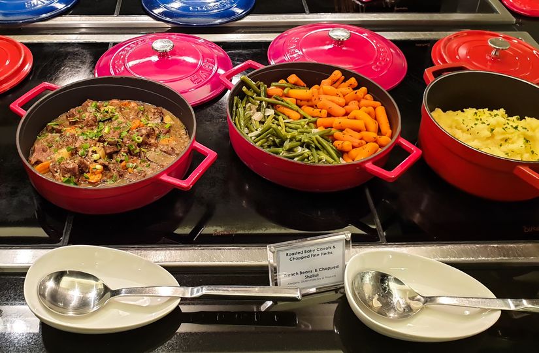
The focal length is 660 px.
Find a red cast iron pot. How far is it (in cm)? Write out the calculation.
Pixel: (112, 192)
Endpoints: (19, 125), (212, 163)
Apparent size = √((212 - 19)² + (163 - 125)²) = 197 px
True size ≈ 28.0 cm
Distance = focal length · true size / apparent size = 660 · 28.0 / 197 = 93.8 cm
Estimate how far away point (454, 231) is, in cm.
95.7
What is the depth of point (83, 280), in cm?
81.9
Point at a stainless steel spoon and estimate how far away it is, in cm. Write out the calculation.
Pixel: (98, 292)
Endpoints: (37, 292), (300, 292)
Apparent size = 300 - 37 = 263 px
True size ≈ 32.2 cm
Distance = focal length · true size / apparent size = 660 · 32.2 / 263 = 80.8 cm
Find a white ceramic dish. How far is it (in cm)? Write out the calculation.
Pixel: (424, 285)
Endpoints: (345, 271), (494, 322)
Apparent size = √((494 - 345)² + (322 - 271)²) = 157 px
True size ≈ 19.7 cm
Distance = focal length · true size / apparent size = 660 · 19.7 / 157 = 82.8 cm
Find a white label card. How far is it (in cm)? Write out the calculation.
Pixel: (310, 262)
Endpoints: (274, 267), (345, 257)
Apparent size = √((345 - 274)² + (267 - 257)²) = 72 px
True size ≈ 9.1 cm
Distance = focal length · true size / apparent size = 660 · 9.1 / 72 = 83.4 cm
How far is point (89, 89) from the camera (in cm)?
103.9
